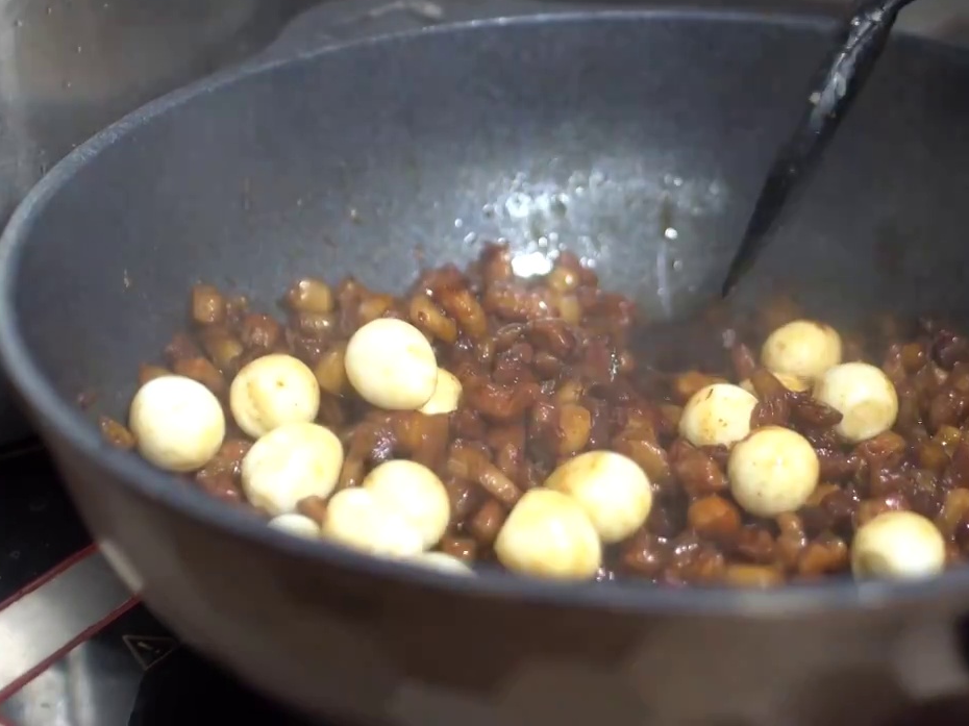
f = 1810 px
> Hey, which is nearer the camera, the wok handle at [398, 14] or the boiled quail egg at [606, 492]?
the boiled quail egg
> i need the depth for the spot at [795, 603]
31.3 cm
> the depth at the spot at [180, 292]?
46.8 cm
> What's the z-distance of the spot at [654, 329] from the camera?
53.0 cm
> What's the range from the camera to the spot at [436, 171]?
52.3 cm
